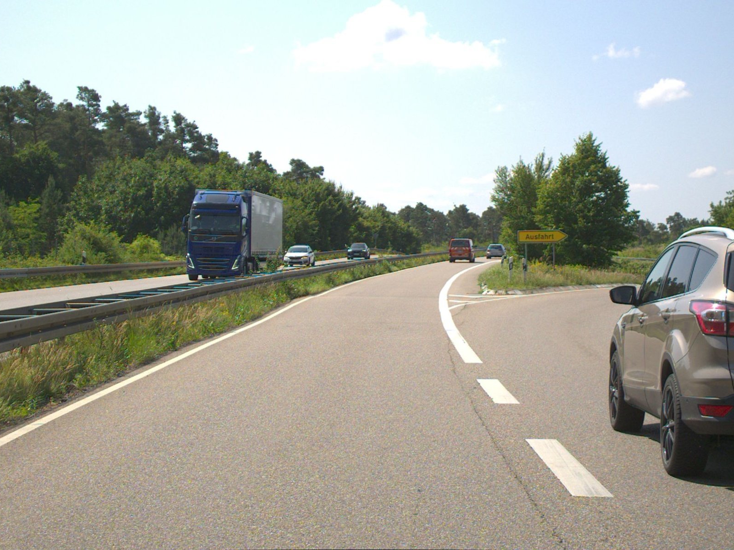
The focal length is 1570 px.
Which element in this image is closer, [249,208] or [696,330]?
[696,330]

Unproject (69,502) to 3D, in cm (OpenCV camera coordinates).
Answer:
(-181, 138, 956)

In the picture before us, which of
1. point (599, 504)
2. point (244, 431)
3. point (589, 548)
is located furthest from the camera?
point (244, 431)

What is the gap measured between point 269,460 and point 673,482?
2946 mm

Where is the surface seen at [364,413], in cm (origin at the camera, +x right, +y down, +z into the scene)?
(-2, 129, 1472)

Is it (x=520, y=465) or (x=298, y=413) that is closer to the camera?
(x=520, y=465)

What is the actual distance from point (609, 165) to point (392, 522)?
6602 centimetres

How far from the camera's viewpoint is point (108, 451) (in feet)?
38.9

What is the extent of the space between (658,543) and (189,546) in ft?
8.11

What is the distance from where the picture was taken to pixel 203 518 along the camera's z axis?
8970mm

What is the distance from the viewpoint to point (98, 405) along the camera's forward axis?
50.0 ft

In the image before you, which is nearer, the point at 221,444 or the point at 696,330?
the point at 696,330

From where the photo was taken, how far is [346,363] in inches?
820

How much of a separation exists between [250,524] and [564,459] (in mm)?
3468

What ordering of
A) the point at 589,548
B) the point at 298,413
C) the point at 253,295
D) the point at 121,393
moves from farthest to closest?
1. the point at 253,295
2. the point at 121,393
3. the point at 298,413
4. the point at 589,548

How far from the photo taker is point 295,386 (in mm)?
17519

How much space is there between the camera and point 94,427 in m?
13.4

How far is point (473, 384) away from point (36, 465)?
7.95 meters

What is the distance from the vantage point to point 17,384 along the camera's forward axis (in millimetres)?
14047

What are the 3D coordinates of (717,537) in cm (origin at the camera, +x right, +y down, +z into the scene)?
(191, 142, 856)

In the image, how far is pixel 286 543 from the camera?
8.25 m

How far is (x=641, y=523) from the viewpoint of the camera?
8.95 m

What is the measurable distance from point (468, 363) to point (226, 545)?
526 inches
